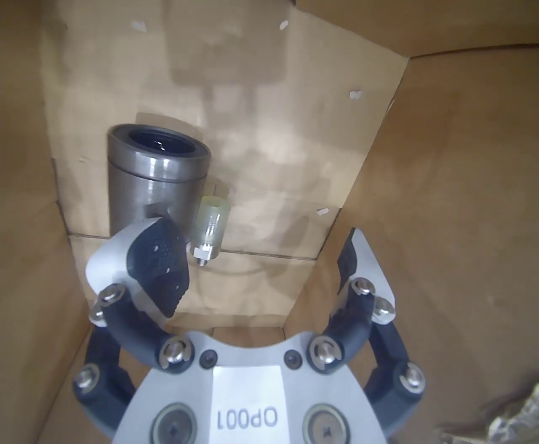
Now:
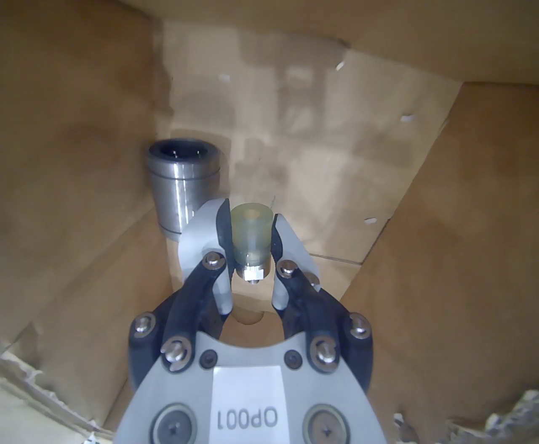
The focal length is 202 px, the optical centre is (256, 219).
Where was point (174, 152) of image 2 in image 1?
moved
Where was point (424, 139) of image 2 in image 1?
[372, 119]
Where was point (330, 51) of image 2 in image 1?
[272, 7]
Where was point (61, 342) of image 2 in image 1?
out of view
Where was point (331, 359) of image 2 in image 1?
on the gripper
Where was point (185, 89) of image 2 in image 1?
[87, 41]
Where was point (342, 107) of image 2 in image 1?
[288, 76]
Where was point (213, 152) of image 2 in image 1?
moved
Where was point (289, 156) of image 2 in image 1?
[230, 135]
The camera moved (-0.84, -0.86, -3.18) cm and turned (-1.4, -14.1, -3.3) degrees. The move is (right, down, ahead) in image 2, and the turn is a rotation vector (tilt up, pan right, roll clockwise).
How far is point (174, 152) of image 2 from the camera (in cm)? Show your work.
Match in image 1: it moved, so can't triangulate
Depth: about 15.2 cm
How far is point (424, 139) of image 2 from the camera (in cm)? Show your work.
Match in image 1: (372, 119)
Lens distortion: too large to triangulate
Depth: about 14.7 cm
